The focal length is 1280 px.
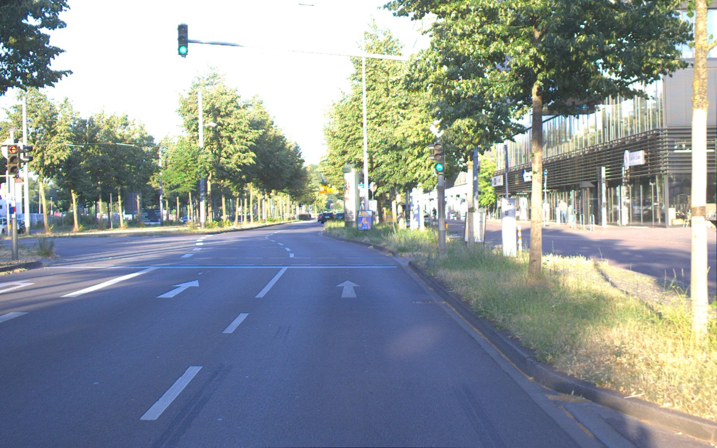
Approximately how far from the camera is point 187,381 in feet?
36.0

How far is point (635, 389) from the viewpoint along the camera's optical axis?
30.8 feet

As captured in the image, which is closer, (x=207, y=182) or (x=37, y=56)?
(x=37, y=56)

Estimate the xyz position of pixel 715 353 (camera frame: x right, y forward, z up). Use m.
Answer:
(3.07, 10.90, -1.14)

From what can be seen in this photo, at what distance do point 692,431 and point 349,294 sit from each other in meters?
13.0

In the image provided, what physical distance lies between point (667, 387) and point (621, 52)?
10.9 metres

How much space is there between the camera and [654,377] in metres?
9.78

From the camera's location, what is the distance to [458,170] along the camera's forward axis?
130 ft

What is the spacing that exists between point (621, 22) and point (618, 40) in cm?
27

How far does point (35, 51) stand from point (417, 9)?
13.6 meters

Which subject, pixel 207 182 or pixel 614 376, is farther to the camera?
pixel 207 182

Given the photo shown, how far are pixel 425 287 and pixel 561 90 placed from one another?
4256 mm

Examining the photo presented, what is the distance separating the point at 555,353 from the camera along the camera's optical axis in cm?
1125

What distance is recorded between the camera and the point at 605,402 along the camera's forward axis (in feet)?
30.9

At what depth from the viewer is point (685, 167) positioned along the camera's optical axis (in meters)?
63.9

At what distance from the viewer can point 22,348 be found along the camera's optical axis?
13.4 meters

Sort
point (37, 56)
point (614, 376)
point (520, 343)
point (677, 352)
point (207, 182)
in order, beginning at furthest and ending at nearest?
point (207, 182) > point (37, 56) > point (520, 343) > point (677, 352) > point (614, 376)

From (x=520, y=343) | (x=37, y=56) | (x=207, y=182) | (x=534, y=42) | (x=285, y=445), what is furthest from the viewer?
(x=207, y=182)

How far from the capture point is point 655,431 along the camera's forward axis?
27.8 ft

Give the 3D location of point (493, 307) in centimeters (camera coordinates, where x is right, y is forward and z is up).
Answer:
(175, 1629, -112)

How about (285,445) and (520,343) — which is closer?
(285,445)

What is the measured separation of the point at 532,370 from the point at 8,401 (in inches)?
182

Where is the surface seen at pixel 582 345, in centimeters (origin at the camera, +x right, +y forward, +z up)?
(208, 1176, -115)
